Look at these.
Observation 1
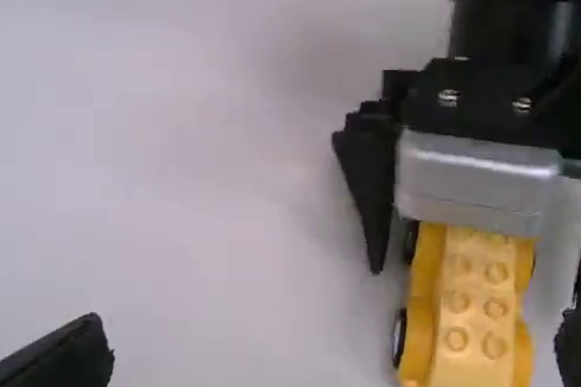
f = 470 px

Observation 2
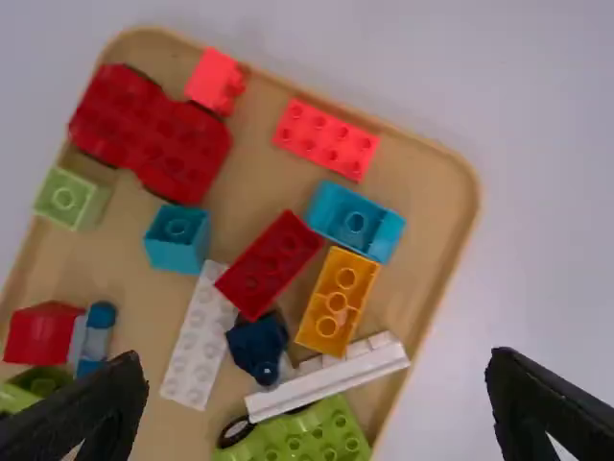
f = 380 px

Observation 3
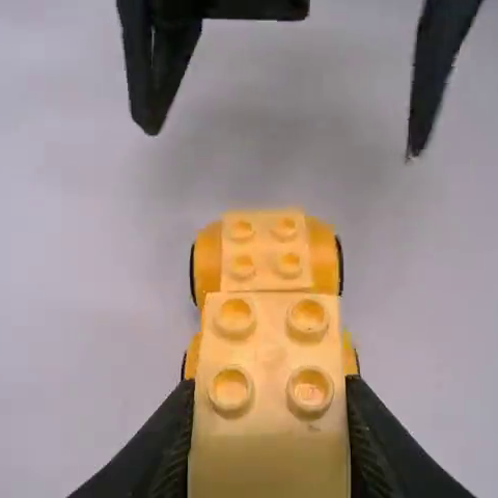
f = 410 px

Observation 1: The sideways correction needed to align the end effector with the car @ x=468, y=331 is 5.7 cm right.
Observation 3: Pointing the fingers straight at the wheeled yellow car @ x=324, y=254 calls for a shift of 1.7 cm right and 1.5 cm up.
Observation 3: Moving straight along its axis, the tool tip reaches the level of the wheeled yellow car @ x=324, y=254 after 4.7 cm.
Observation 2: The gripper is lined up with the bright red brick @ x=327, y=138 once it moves 0.8 cm right and 2.1 cm up.
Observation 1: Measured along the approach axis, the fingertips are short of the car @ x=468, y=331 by 7.4 cm.
